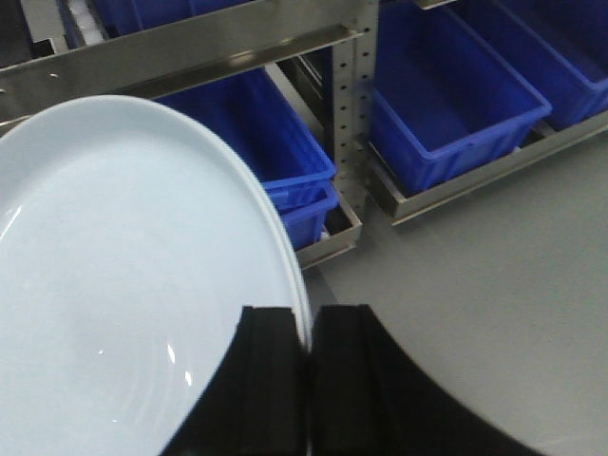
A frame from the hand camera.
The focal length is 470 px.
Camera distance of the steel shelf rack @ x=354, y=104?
86.1 cm

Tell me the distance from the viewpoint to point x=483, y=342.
110.5 cm

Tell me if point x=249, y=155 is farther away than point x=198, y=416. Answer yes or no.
yes

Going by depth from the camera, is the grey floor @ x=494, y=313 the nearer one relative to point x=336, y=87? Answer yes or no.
no

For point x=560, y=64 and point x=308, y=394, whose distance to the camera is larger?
point x=560, y=64

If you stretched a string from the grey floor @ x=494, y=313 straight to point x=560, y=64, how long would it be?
60.1 cm

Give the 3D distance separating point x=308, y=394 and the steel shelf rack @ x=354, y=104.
81.0 cm

